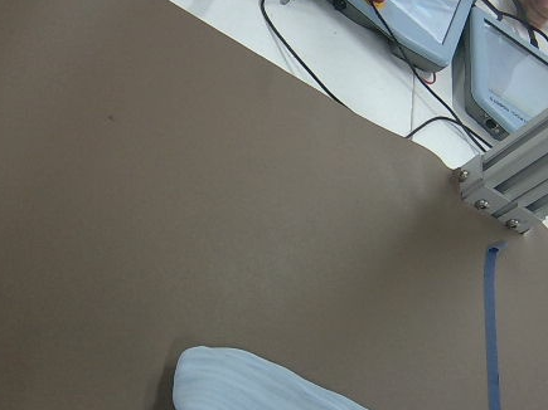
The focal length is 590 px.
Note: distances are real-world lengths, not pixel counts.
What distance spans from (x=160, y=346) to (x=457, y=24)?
2.191ft

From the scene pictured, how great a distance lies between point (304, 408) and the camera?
28.7 centimetres

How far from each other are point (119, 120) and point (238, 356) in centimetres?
14.2

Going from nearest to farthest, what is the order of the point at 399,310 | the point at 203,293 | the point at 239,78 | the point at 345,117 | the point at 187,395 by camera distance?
the point at 187,395 < the point at 203,293 < the point at 399,310 < the point at 239,78 < the point at 345,117

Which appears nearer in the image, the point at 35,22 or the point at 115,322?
the point at 115,322

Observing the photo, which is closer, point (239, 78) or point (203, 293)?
point (203, 293)

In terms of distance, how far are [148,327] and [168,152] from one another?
0.341 ft

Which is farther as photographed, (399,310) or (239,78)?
(239,78)

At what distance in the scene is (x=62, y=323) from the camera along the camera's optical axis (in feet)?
0.81

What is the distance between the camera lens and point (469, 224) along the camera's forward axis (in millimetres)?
434

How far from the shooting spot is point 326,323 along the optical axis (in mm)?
321

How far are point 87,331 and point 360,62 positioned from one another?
51.0 cm

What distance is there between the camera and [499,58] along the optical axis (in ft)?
2.66

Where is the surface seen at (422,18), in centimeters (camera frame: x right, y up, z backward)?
(18.5, 23.3, -74.5)

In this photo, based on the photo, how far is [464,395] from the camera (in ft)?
1.14

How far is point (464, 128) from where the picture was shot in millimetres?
713

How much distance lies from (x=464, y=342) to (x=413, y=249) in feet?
0.22

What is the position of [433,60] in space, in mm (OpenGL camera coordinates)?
(191, 172, -713)

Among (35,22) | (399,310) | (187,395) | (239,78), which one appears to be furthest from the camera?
(239,78)

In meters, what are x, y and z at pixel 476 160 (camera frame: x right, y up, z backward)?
(0.150, 0.033, -0.439)

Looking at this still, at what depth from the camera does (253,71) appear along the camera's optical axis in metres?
0.40

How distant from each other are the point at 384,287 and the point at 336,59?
363 mm

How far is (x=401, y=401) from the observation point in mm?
320
